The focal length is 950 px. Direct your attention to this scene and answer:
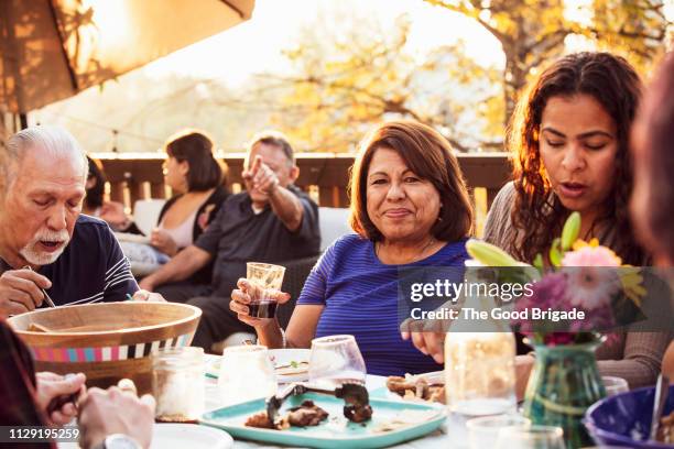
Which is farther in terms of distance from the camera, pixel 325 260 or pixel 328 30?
pixel 328 30

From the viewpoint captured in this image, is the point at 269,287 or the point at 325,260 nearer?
the point at 269,287

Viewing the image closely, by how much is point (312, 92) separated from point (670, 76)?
24.8 ft

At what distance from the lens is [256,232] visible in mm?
4523

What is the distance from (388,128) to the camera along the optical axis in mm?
2719

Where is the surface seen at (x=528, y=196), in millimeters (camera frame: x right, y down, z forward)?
(484, -71, 2398)

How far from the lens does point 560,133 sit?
2.17m

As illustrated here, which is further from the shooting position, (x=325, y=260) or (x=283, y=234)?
(x=283, y=234)

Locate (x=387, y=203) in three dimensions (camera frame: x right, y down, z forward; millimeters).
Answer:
(140, -60, 2645)

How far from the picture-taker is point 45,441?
1139mm

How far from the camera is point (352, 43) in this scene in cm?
805

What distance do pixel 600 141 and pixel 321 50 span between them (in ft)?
20.5

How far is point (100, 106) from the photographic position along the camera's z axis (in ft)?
38.3

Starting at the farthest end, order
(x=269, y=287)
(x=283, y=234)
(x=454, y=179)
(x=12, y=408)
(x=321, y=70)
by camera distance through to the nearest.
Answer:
(x=321, y=70), (x=283, y=234), (x=454, y=179), (x=269, y=287), (x=12, y=408)

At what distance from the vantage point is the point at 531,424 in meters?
1.38

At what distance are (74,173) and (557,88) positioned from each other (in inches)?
46.6

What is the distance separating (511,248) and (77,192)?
109 centimetres

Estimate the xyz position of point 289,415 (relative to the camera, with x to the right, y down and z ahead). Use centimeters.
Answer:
(-8, 33, 163)

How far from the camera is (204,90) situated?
9484mm

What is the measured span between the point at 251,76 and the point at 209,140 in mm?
3366

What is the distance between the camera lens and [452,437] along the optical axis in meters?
1.56

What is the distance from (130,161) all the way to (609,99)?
446cm

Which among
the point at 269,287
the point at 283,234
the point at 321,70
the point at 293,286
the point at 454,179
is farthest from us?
the point at 321,70
